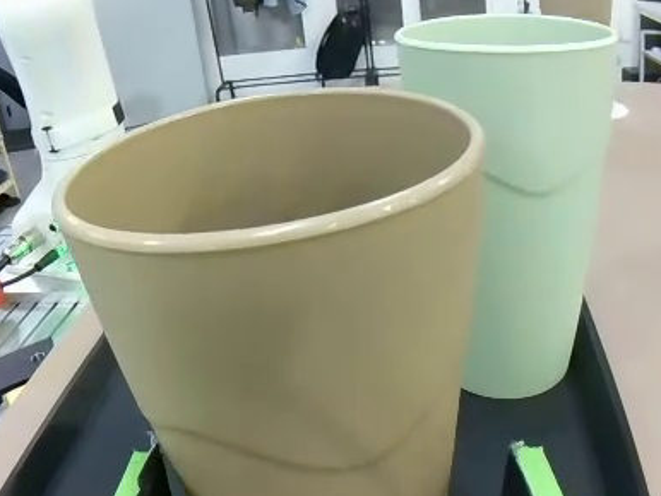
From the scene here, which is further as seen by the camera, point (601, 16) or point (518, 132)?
point (601, 16)

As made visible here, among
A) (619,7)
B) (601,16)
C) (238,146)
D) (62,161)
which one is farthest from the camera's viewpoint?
(619,7)

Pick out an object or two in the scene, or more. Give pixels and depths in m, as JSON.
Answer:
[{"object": "mint cup", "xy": [521, 190], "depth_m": 0.213}, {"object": "tray", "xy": [622, 447], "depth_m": 0.219}, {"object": "tan cup", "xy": [288, 377], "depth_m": 0.098}]

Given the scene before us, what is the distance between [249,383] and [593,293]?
0.294 metres

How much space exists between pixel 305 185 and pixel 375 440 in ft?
0.237

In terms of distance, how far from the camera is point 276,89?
404.2cm

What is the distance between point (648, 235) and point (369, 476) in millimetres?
354

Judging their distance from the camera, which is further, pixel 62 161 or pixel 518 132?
pixel 62 161

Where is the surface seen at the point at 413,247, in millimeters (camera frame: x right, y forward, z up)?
(13, 94, 0)

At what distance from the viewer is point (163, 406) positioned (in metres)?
0.111

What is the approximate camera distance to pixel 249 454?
110 mm

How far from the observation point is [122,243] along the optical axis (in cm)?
9.0

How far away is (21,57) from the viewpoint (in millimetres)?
585

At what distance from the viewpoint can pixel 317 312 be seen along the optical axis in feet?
0.301

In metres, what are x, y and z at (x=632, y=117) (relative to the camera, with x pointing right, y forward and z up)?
(0.335, 0.629, 0.150)

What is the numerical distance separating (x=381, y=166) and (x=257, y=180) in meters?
0.033

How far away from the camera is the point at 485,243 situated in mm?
233

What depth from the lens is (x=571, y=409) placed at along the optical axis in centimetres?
25.6
